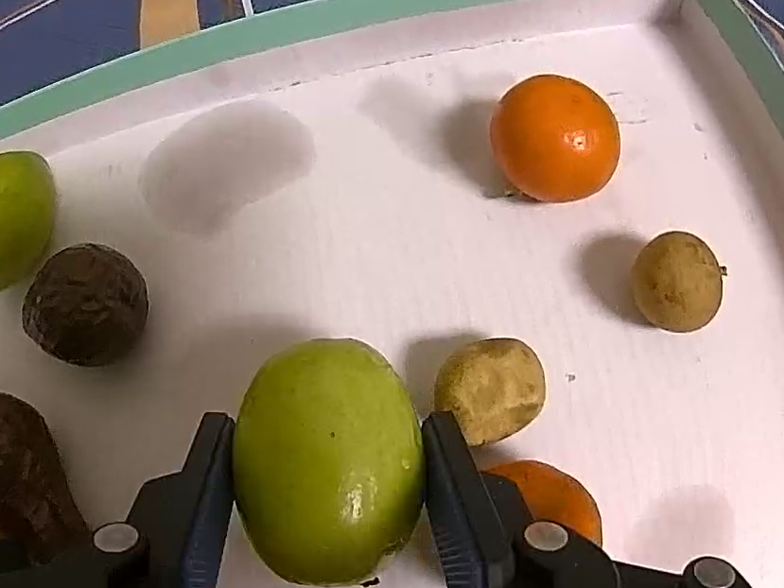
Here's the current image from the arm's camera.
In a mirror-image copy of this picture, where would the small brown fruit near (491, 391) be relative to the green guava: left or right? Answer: left
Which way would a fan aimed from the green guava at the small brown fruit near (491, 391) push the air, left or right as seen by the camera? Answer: right
